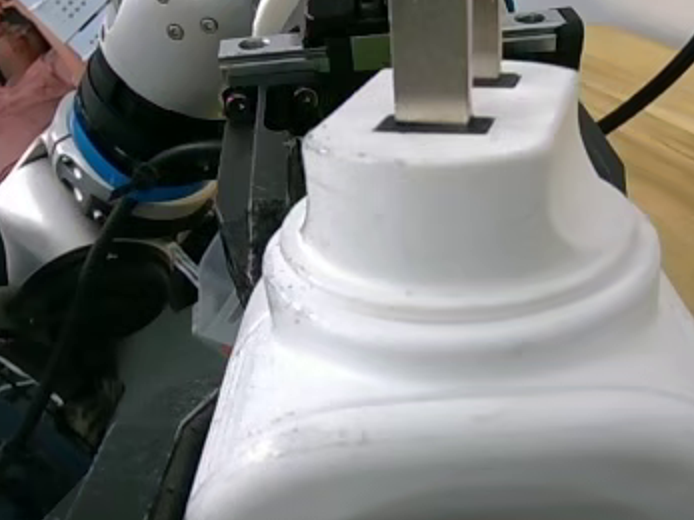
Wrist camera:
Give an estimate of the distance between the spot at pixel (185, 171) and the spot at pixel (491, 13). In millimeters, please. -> Roughly 226 mm in a straight line.
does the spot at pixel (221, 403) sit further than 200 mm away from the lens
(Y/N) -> N
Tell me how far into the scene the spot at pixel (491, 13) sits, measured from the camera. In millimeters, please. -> Its depth is about 77 mm.
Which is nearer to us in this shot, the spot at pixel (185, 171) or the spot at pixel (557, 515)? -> The spot at pixel (557, 515) is closer to the camera.
